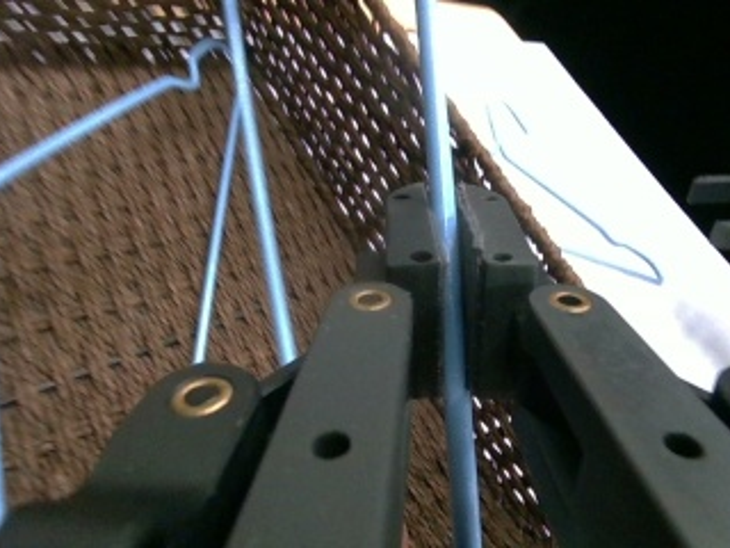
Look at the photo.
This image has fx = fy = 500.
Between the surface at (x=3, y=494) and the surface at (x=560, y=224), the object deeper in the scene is the surface at (x=560, y=224).
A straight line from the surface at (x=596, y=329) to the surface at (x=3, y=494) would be 20.7cm long.
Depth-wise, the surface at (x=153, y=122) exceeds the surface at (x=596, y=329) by 23.0cm.
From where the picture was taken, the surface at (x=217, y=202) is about 28.7cm away.
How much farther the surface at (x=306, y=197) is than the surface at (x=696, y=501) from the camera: 27.9cm.
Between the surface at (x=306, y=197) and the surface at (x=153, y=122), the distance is 9.6cm.
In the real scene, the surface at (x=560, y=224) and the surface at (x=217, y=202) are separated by 31.8cm, point to point.
